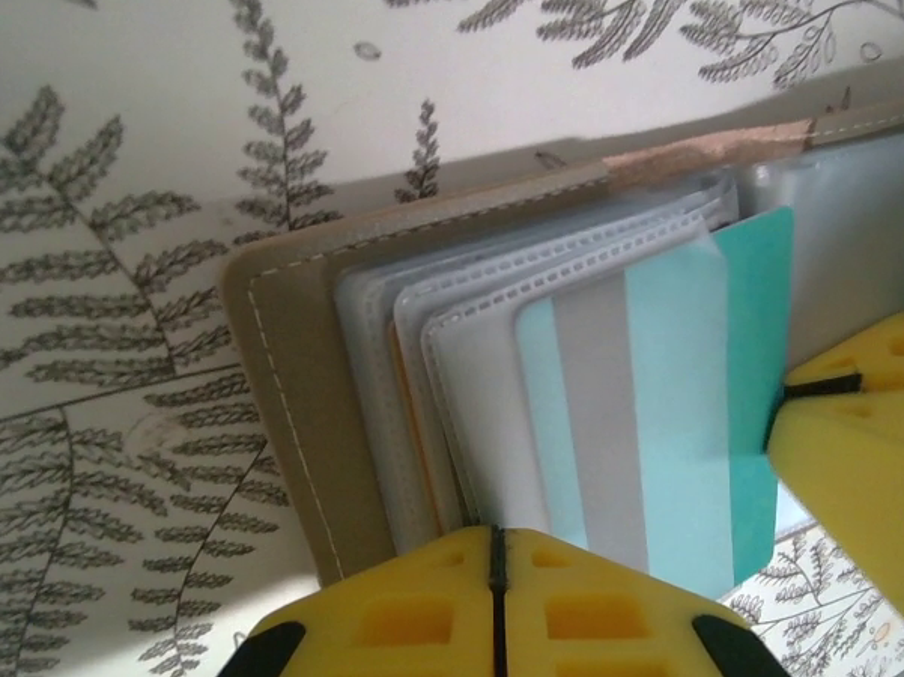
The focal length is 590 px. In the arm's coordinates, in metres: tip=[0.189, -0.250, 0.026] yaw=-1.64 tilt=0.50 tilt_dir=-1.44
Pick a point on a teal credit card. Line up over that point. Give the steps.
Teal credit card: at (677, 400)
Going straight down, the gripper lands at: (459, 507)
Offset right in the picture: about 0.034 m
Offset up in the picture: about 0.021 m
Picture right, in the arm's axes = (cos(yaw), sin(yaw)) = (cos(-1.64), sin(-1.64)) = (-0.069, -0.998)
Picture up, in the arm's axes = (-sin(yaw), cos(yaw)) = (0.998, -0.069)
Move = offset right * picture right + offset up * picture up = 0.034 * (-0.069, -0.998) + 0.021 * (0.998, -0.069) = (0.019, -0.035) m
New position = tip + move = (0.189, -0.250) + (0.019, -0.035) = (0.208, -0.285) m
Distance to move = sqrt(0.019^2 + (-0.035)^2) = 0.040 m
Lined up before moving (within 0.02 m)? 0.040 >= 0.02, so no
